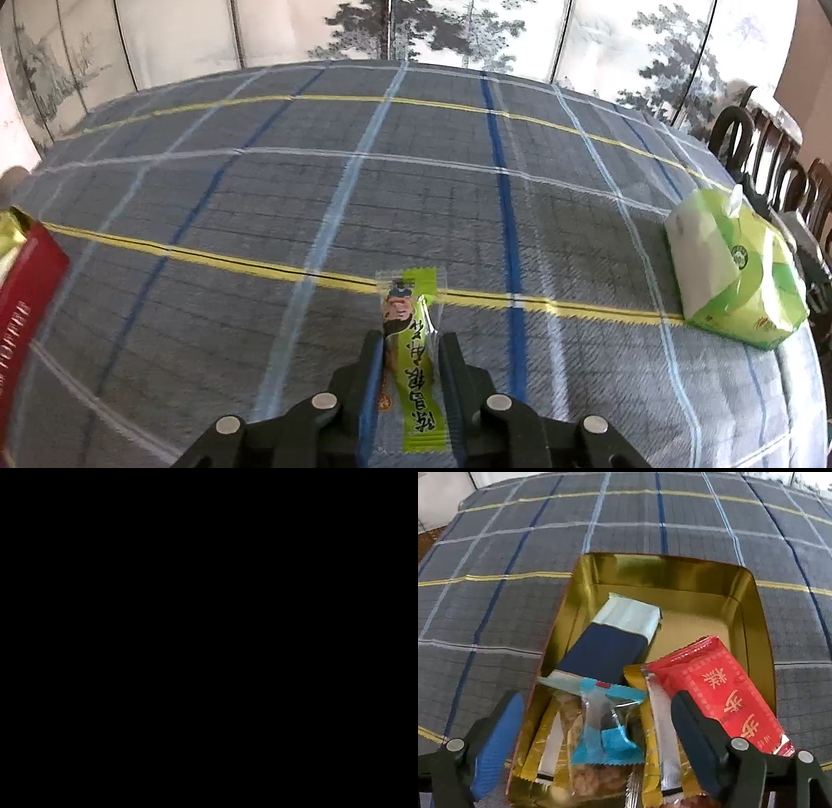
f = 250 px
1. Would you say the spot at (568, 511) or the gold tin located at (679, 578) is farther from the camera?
The spot at (568, 511) lies farther out.
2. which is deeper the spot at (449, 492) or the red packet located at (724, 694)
Farther: the spot at (449, 492)
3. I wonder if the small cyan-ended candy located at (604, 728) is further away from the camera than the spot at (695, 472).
no
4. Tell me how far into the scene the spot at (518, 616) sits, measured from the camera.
Its depth is about 10.3 inches.
